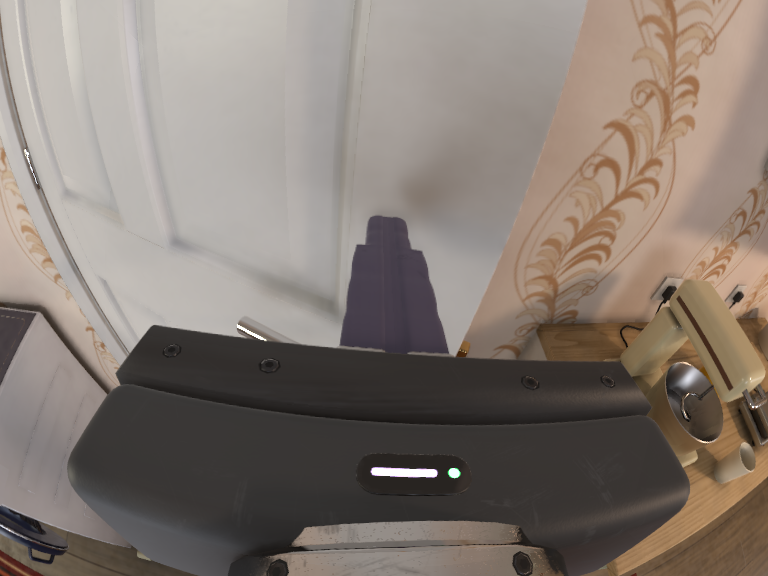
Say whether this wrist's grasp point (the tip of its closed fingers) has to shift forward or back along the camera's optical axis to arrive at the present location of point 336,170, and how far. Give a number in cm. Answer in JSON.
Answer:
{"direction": "forward", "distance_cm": 2.8}

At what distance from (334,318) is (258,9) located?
260 mm

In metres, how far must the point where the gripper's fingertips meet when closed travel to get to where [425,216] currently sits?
0.032

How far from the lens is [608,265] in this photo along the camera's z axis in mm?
676

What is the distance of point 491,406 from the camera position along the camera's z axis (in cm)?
6.9

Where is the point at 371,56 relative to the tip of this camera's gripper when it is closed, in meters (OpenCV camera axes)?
(-0.007, -0.093, -0.043)

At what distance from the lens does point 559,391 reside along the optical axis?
0.074 m

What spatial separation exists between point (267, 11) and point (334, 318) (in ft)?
0.842

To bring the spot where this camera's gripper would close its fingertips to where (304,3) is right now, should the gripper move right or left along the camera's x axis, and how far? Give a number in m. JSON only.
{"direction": "left", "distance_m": 0.047}

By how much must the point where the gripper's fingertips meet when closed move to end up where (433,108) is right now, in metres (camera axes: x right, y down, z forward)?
(0.026, -0.065, -0.034)

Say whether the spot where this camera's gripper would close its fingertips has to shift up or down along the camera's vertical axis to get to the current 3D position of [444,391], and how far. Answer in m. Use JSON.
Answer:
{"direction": "down", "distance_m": 0.052}

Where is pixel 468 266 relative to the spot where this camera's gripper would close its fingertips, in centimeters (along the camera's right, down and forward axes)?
(5.5, 1.6, 2.5)

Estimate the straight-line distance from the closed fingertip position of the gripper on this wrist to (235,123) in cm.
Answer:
14.3

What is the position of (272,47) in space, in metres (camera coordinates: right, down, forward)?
(-0.069, -0.149, 0.178)

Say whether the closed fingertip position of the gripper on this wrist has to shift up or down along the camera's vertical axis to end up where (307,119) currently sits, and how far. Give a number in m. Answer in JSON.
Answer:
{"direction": "up", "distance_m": 0.079}

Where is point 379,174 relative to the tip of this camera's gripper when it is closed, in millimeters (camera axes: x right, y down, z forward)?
(-4, -39, 5)

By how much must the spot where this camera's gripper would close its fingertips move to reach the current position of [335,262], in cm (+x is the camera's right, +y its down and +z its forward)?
(-4.1, 0.9, 8.6)

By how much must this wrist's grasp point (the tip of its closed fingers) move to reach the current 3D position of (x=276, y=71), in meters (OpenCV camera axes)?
(-0.069, -0.106, -0.017)

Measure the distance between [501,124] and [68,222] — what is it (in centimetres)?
71.4

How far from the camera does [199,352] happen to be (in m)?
0.072
